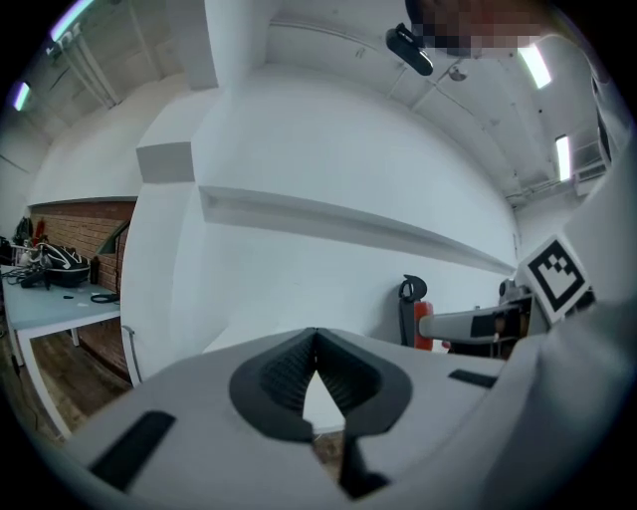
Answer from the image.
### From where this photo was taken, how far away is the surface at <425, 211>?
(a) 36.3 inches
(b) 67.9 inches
a

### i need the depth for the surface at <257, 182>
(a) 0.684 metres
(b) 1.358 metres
a

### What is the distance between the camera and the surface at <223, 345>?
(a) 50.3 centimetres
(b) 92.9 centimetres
a

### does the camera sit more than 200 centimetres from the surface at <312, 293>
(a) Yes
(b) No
b

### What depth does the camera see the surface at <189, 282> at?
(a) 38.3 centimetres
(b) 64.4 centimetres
b

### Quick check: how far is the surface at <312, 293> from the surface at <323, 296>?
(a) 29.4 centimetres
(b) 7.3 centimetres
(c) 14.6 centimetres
b

